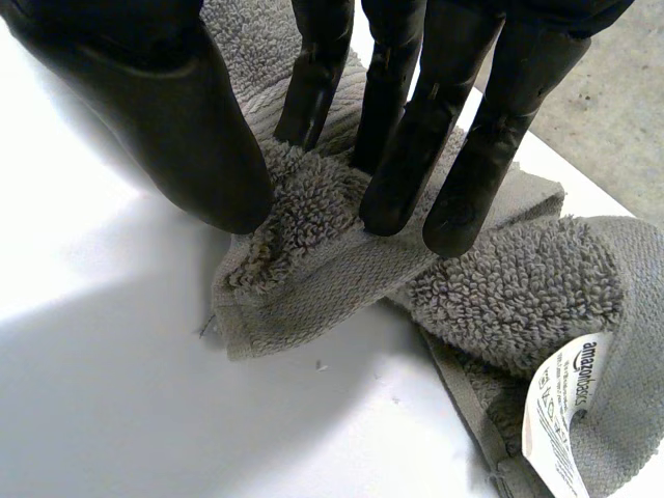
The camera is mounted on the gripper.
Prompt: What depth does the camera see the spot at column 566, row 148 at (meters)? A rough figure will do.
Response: I'd estimate 0.59 m.

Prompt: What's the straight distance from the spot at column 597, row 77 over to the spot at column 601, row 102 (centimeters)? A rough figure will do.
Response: About 3 cm.

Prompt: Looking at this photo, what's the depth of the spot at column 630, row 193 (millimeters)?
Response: Its depth is about 553 mm.

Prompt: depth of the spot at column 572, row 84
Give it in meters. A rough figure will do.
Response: Somewhere near 0.56 m.

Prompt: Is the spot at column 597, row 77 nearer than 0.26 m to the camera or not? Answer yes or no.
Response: no

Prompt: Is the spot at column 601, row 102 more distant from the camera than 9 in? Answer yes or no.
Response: yes

